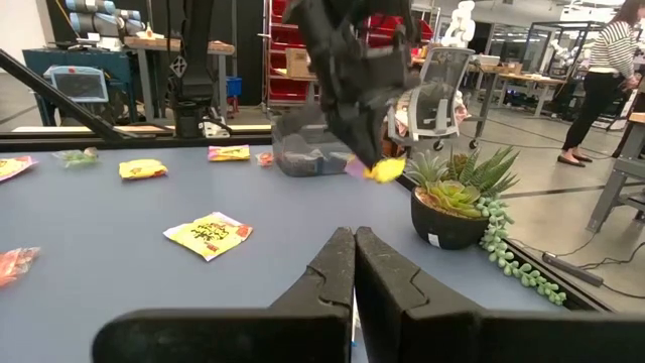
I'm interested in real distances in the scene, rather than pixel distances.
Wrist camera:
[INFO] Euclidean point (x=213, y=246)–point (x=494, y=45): 5.954 m
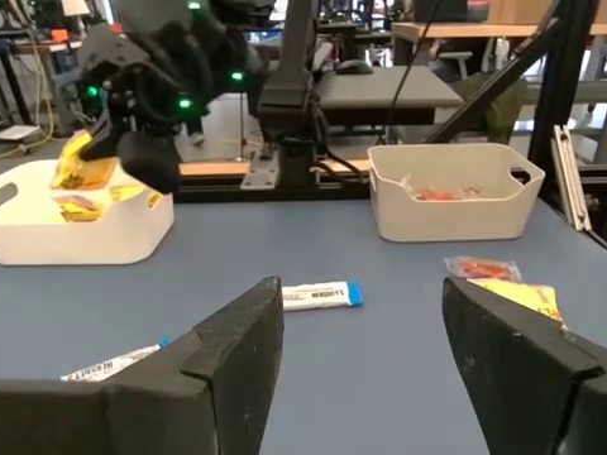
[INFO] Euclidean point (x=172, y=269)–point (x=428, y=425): 0.309 m
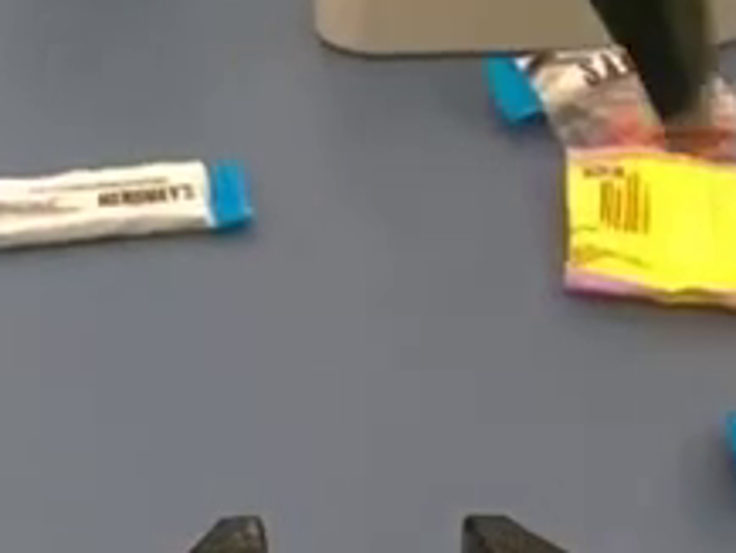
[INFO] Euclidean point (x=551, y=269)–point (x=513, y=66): 0.106 m
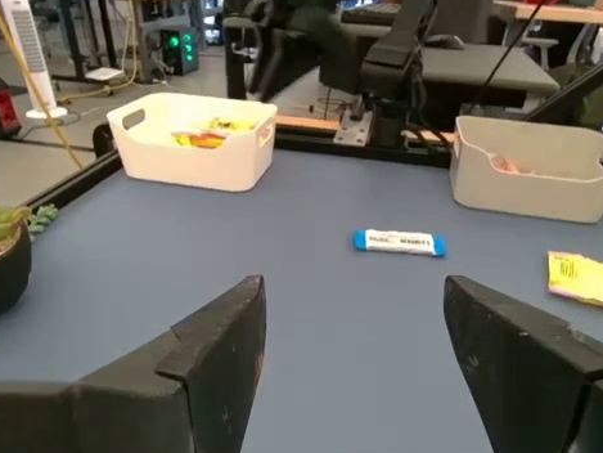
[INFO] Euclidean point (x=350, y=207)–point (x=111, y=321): 0.290 m
